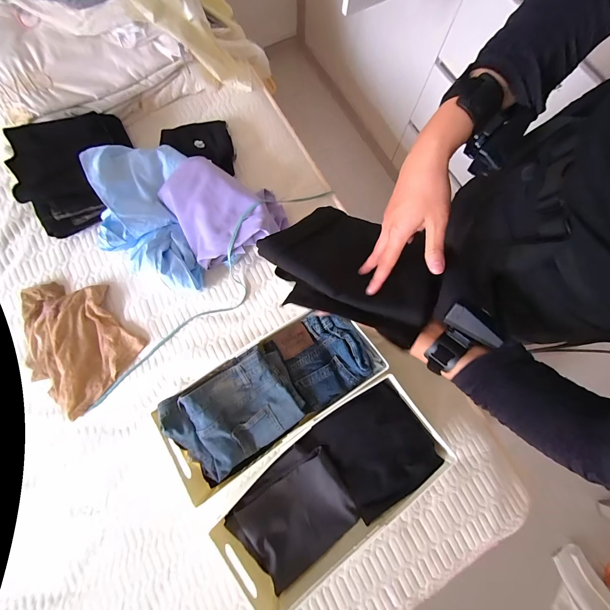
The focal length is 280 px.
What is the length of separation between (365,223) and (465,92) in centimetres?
23.1

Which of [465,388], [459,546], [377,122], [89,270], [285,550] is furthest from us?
[377,122]

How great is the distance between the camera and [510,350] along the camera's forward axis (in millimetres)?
336

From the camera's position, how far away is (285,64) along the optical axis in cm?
160.5

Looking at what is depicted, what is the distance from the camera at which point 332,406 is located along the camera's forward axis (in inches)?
21.92

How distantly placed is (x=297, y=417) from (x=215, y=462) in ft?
0.571

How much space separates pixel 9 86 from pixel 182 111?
39.4 centimetres

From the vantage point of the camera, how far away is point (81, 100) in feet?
2.444

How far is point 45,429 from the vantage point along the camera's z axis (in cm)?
67.0

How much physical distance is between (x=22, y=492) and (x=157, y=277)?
0.570 metres

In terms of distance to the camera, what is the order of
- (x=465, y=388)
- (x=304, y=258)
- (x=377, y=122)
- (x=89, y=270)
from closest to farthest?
(x=465, y=388) < (x=304, y=258) < (x=89, y=270) < (x=377, y=122)

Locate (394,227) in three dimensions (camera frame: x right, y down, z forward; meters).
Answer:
(0.103, -0.088, 0.326)

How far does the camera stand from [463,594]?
124.0 cm

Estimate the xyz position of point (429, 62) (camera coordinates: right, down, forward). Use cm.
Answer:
(49.9, -97.5, 114.5)

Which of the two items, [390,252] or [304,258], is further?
[304,258]

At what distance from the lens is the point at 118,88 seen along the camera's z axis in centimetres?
76.1

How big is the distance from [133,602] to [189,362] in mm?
496

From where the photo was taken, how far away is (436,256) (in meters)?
0.323

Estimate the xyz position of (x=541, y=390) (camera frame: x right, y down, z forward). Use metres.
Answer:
(0.256, 0.092, 0.308)

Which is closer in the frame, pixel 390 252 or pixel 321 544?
pixel 390 252

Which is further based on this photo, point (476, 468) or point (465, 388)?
point (476, 468)

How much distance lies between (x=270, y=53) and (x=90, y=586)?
7.129 feet

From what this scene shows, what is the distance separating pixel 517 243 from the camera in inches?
13.37
